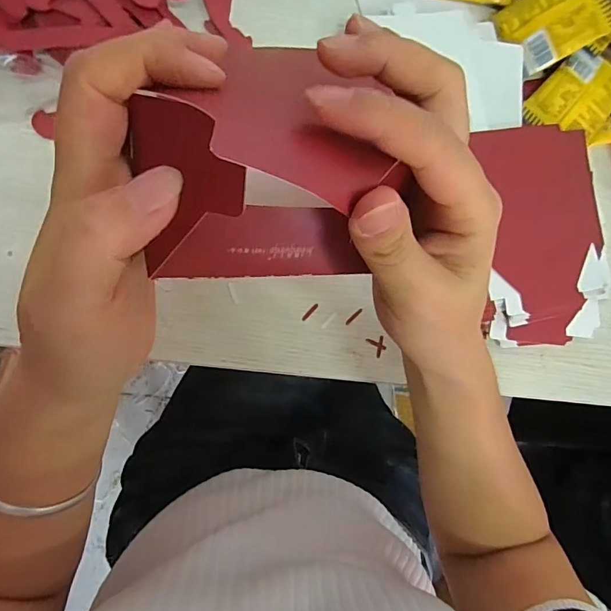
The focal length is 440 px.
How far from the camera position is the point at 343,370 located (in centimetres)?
33.8

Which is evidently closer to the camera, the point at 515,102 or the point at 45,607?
the point at 45,607

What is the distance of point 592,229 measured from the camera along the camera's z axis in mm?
380

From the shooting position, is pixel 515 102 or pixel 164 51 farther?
pixel 515 102

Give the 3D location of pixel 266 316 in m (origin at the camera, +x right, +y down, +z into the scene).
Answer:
(-0.029, 0.009, 0.335)

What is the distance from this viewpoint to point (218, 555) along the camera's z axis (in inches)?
10.71

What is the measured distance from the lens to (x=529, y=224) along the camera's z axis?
37.0 centimetres

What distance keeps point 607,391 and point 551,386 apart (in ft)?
0.174

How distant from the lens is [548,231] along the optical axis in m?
0.367

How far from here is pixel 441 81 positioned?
0.149m

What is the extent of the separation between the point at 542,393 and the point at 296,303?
0.217 meters

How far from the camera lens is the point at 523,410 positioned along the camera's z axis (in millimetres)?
745

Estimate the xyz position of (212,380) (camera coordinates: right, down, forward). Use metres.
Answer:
(-0.098, 0.081, 0.468)

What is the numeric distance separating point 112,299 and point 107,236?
0.029 m

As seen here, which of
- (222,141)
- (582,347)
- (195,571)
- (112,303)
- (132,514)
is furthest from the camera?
(132,514)

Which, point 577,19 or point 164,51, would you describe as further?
point 577,19

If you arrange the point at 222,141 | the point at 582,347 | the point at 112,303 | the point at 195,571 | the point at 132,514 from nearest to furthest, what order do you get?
the point at 222,141 → the point at 112,303 → the point at 195,571 → the point at 582,347 → the point at 132,514

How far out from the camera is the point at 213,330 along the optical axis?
0.328 meters

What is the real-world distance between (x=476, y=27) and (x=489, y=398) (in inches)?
13.17

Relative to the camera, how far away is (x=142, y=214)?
4.67 inches

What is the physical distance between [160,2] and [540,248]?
351 millimetres

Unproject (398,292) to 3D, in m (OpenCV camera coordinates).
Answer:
(0.033, -0.004, 0.157)

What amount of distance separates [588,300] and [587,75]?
0.197 metres
